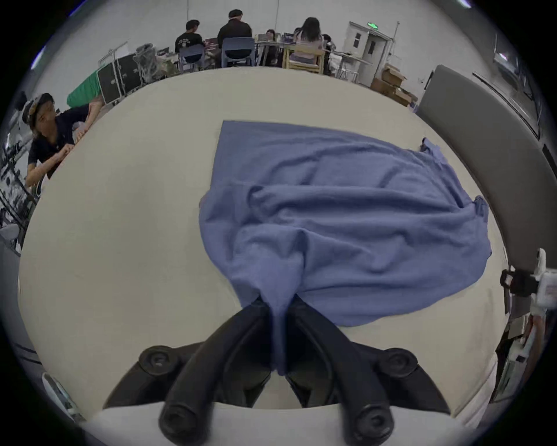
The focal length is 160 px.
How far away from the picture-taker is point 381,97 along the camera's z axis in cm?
65.5

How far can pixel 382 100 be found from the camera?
61.4cm
